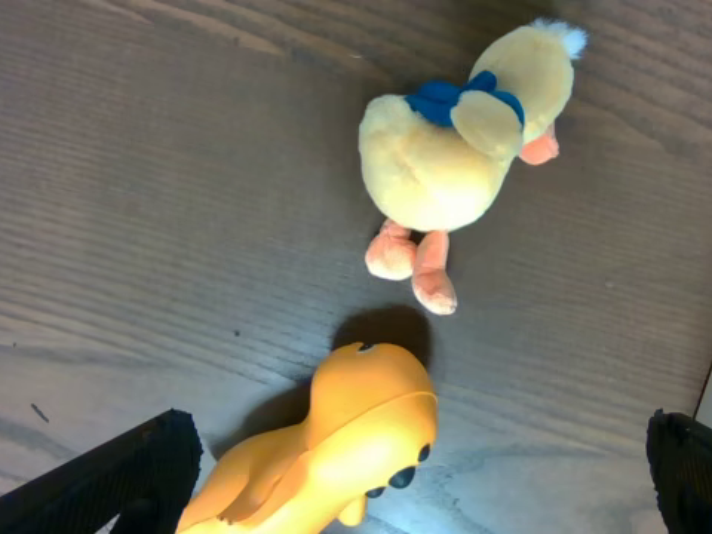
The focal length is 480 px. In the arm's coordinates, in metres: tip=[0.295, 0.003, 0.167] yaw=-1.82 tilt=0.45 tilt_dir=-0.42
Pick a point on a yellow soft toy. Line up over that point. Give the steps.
Yellow soft toy: at (447, 134)
Where the gripper would land: (392, 322)
Offset right in the picture ≈ 0.021 m
Offset up in the picture ≈ 0.089 m
Picture right, in the arm's axes = (cos(yaw), sin(yaw)) = (cos(-1.82), sin(-1.82)) = (-0.247, -0.969)
Picture up, in the arm's axes = (-sin(yaw), cos(yaw)) = (0.969, -0.247)
Move = offset right × picture right + offset up × picture up = 0.021 × (-0.247, -0.969) + 0.089 × (0.969, -0.247) = (0.081, -0.042) m
New position = tip + move = (0.295, 0.003) + (0.081, -0.042) = (0.376, -0.039) m
Distance to move = √(0.081² + (-0.042)²) = 0.091 m
Lined up before the move (within 0.02 m)? 0.091 ≥ 0.02, so no
